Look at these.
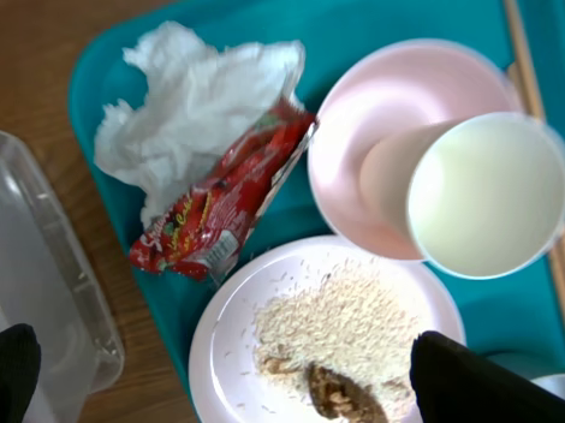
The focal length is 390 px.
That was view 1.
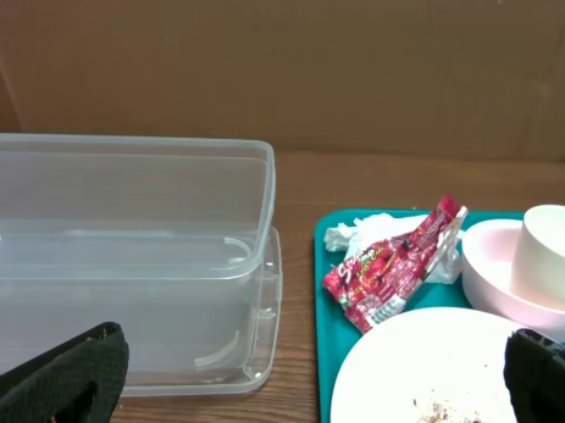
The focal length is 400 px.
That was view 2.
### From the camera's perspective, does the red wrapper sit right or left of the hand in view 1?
left

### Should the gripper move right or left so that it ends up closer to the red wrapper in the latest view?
right

